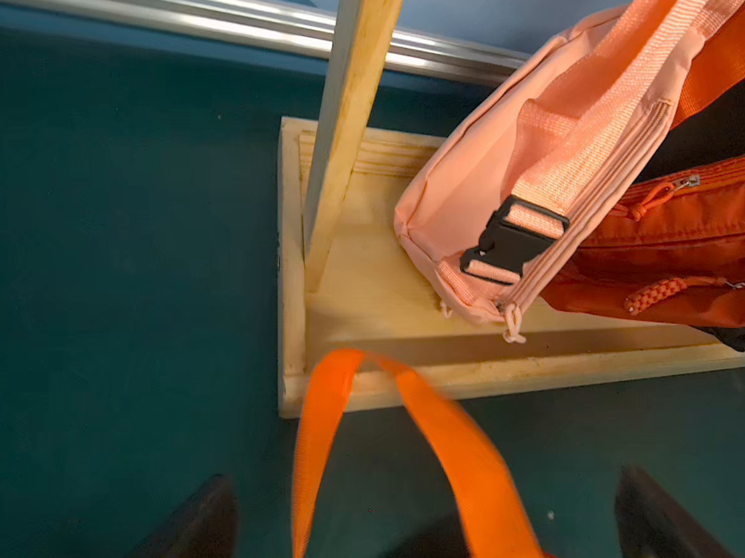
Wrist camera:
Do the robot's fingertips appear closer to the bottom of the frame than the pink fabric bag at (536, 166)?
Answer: yes
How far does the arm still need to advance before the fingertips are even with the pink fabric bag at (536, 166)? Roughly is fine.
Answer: 6 inches
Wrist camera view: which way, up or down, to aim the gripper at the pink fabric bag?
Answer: up
